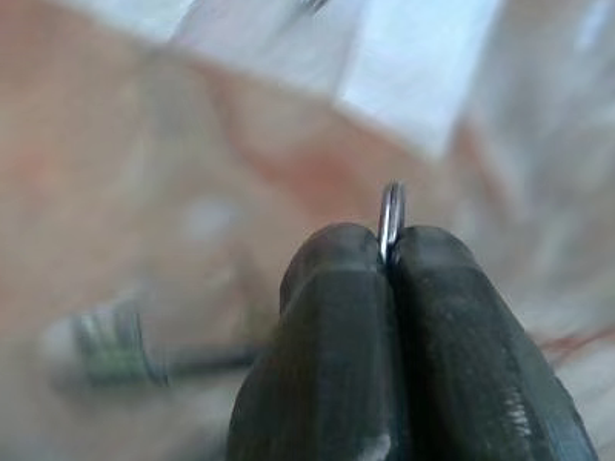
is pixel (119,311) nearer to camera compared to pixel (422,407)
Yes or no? no
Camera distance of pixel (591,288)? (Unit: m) 0.191 meters
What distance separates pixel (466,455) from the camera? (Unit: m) 0.056 meters
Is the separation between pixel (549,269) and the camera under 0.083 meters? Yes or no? no
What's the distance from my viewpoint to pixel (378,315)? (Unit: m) 0.067 meters
